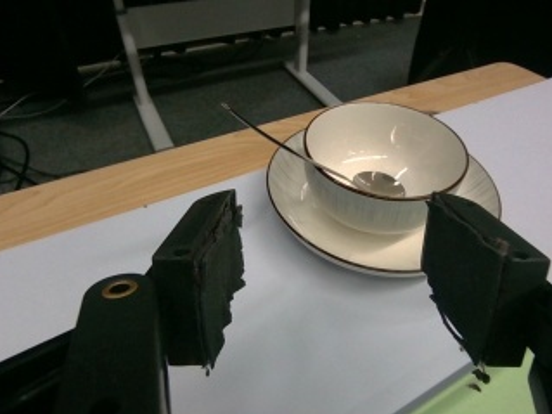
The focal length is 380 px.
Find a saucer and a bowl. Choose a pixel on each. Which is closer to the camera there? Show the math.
Saucer: pixel (374, 255), depth ≈ 27.2 cm
Bowl: pixel (365, 135), depth ≈ 30.6 cm
Compare the depths: 27.2 < 30.6
Closer: saucer
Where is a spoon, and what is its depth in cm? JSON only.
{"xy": [374, 182], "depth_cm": 30.1}
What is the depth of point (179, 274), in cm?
7.2
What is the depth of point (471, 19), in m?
1.280
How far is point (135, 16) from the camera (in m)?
1.421
